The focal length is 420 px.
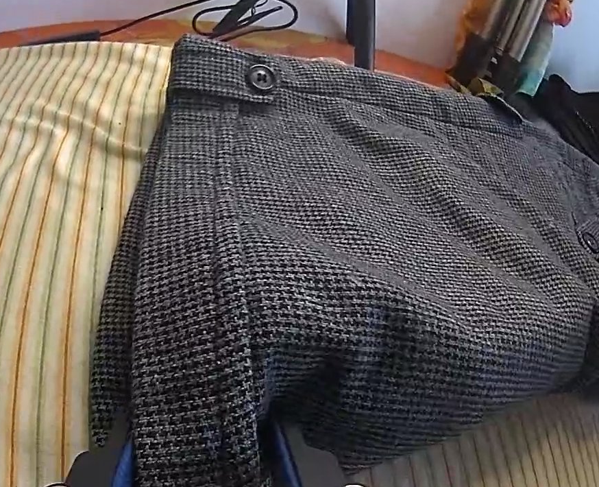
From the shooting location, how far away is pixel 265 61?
0.223m

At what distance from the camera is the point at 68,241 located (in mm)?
156

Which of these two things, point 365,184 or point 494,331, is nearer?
point 494,331

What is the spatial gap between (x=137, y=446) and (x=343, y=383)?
0.057m

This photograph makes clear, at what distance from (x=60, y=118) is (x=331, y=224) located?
0.165 meters

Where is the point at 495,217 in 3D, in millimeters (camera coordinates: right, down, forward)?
(97, -15, 193)

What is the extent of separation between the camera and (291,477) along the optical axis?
0.261 feet

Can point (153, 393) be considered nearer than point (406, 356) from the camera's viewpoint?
Yes

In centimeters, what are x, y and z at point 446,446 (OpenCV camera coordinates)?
(6.4, 7.8, 15.1)

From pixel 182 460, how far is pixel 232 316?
0.038m

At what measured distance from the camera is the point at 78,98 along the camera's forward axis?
0.221 meters

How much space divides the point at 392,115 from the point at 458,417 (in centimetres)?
17.9

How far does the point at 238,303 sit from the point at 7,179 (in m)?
0.147

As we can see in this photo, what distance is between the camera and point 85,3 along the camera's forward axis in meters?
0.310

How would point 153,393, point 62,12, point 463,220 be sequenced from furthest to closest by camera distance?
1. point 62,12
2. point 463,220
3. point 153,393

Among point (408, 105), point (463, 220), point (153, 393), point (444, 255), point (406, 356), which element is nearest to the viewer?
point (153, 393)

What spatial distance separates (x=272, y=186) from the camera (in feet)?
0.551

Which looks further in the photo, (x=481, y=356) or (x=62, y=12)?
(x=62, y=12)

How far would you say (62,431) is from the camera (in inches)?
4.28

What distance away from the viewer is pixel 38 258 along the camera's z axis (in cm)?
14.6

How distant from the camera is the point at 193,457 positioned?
3.43 inches

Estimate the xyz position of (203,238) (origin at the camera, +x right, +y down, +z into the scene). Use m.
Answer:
(-0.029, -0.002, 0.125)

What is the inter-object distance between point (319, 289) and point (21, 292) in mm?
112
